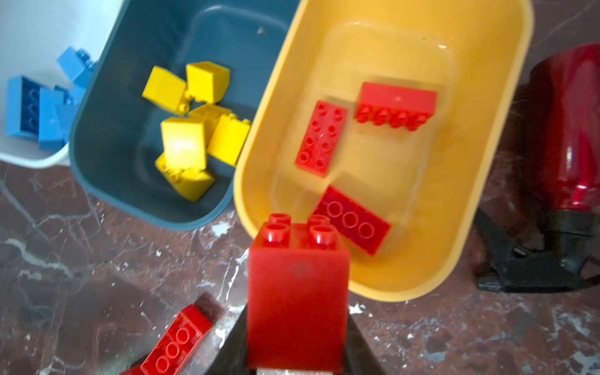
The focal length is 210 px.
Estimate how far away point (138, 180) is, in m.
0.232
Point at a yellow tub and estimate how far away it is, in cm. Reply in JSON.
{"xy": [451, 47], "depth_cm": 20.5}
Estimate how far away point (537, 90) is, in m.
0.181
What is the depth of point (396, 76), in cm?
21.7
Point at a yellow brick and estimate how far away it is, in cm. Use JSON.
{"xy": [226, 145], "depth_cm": 20.3}
